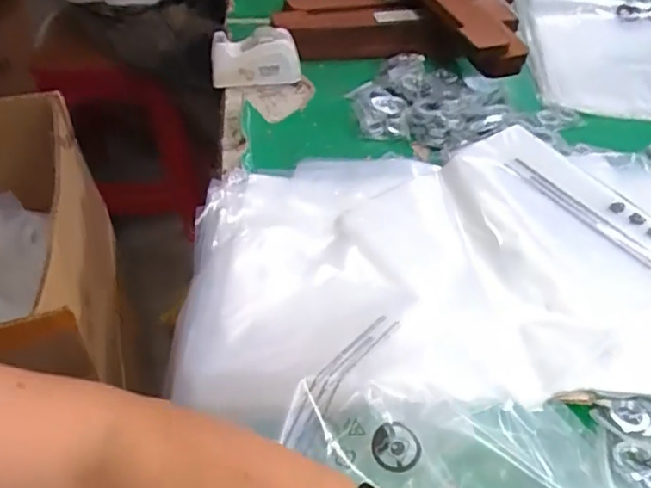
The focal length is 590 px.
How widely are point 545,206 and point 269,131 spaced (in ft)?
1.075

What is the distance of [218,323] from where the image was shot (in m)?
0.499

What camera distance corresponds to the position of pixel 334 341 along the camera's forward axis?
46.6 cm

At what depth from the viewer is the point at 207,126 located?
1.320m

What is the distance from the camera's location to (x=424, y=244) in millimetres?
562

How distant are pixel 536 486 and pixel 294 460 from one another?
181 mm

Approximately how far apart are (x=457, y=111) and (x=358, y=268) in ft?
0.977

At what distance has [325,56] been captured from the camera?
0.864m

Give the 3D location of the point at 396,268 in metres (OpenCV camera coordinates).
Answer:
(0.065, 0.023, 0.542)

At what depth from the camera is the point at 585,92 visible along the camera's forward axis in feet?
2.724

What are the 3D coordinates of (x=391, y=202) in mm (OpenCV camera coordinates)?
(67, -42, 610)

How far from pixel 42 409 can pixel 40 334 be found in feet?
0.766

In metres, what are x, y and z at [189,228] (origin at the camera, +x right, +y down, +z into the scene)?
(-0.335, -0.038, 1.444)

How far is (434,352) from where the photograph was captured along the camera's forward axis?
45.5 cm

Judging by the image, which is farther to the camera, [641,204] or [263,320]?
[641,204]

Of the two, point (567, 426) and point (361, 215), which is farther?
point (361, 215)

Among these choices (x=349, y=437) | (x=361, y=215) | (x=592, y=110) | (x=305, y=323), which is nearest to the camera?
(x=349, y=437)

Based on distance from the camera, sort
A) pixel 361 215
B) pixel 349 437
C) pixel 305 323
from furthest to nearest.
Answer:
1. pixel 361 215
2. pixel 305 323
3. pixel 349 437

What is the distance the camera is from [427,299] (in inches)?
20.11

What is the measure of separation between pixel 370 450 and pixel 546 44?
28.96 inches

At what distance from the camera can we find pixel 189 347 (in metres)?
0.490

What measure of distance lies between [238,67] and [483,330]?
19.68 inches
